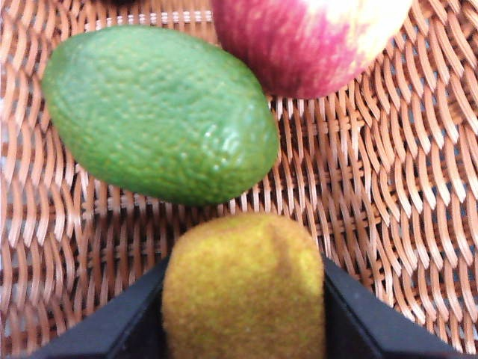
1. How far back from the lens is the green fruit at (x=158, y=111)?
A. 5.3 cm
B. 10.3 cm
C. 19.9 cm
B
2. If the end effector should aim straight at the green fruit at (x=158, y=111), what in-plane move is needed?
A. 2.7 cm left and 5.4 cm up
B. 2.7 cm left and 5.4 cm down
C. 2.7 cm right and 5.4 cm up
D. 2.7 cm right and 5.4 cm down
A
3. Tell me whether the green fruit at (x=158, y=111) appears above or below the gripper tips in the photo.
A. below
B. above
B
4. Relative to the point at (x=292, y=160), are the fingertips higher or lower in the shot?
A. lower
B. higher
A
